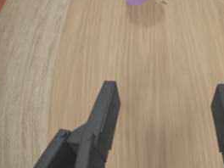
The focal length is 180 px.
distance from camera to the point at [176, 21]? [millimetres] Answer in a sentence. The estimated depth of the point at [176, 21] from the camera is 376 mm.
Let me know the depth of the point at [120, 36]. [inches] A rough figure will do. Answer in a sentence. From the viewpoint of this photo, the point at [120, 36] is 15 in away.
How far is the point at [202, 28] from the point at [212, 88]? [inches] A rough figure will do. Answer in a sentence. The point at [202, 28] and the point at [212, 88] are 6 in apart.
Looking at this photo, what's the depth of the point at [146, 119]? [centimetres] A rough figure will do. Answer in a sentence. The range from the camera to the point at [146, 119] is 32 cm.
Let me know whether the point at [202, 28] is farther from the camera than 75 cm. No.
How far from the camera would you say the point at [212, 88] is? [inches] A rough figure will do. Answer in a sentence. Seen from the camera, the point at [212, 88] lies at a depth of 12 in.
